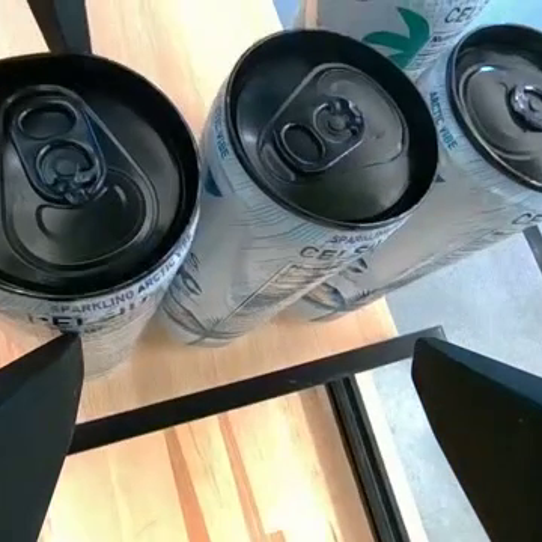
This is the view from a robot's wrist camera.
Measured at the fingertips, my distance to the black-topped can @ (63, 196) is 5.4 cm.
